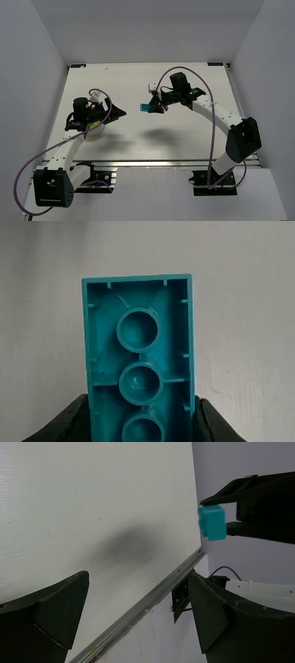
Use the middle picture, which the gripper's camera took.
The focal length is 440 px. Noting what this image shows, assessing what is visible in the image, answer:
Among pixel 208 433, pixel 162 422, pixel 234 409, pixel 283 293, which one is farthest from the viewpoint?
pixel 283 293

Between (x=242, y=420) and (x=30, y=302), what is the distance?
0.19 meters

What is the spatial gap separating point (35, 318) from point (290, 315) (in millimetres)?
211

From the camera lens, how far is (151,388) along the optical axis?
0.448 ft

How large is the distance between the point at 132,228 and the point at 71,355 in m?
0.12

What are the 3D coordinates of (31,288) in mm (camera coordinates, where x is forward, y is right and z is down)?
(365, -95, -35)

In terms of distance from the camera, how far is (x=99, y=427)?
137mm

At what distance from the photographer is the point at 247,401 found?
340 mm

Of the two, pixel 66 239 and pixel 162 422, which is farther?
pixel 66 239

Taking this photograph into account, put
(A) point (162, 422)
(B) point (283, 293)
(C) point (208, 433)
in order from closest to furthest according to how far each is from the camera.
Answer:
(C) point (208, 433) → (A) point (162, 422) → (B) point (283, 293)

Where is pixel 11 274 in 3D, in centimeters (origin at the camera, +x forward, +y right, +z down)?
(36.8, -11.2, -4.6)

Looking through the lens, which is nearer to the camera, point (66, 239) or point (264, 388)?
point (264, 388)

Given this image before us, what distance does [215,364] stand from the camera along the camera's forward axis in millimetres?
349

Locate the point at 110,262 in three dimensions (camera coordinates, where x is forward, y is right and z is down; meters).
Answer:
(0.374, -0.031, -0.058)

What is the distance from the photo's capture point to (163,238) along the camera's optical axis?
0.38 m

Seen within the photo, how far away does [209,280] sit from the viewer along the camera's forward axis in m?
0.37

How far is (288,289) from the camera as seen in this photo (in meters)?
0.37

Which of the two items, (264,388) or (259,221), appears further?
(259,221)

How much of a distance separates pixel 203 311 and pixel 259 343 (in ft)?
0.18

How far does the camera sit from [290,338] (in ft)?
1.17

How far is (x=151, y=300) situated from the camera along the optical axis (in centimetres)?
14.0

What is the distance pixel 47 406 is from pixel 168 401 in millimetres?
215

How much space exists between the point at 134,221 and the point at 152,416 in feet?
0.92
